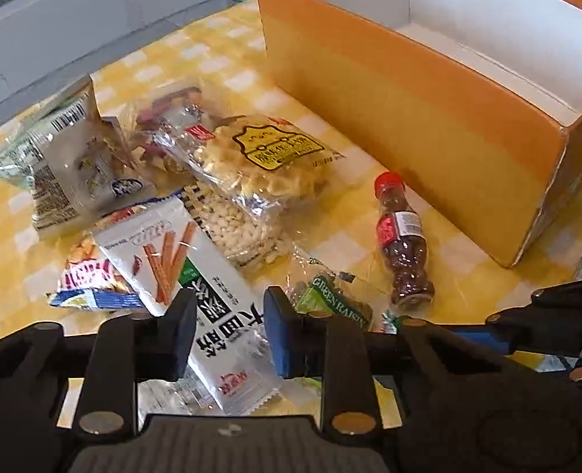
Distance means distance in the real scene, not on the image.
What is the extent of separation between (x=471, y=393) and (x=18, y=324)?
0.29 meters

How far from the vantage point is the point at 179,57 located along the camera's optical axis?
0.45 metres

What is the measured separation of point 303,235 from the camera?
0.900 ft

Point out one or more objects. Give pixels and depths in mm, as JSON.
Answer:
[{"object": "white stick-snack packet", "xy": [168, 265], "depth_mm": 225}, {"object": "orange box", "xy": [428, 111], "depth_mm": 228}]

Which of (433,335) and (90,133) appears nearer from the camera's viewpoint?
(433,335)

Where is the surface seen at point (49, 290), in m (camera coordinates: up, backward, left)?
(-0.042, -0.268, 0.168)

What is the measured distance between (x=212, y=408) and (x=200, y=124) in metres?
0.18

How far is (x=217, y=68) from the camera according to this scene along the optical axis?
16.55 inches

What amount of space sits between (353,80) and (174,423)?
255 mm

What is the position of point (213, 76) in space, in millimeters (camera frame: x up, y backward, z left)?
(163, -413, 77)

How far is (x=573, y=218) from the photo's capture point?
261 millimetres

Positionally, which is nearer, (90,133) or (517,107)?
(517,107)

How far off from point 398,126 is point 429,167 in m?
0.03

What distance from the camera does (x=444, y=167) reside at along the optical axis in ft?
0.80

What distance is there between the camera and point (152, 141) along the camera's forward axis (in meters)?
0.28

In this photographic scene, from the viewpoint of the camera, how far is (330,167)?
311 mm

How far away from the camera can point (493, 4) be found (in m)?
0.33

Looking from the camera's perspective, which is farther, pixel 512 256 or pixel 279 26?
pixel 279 26
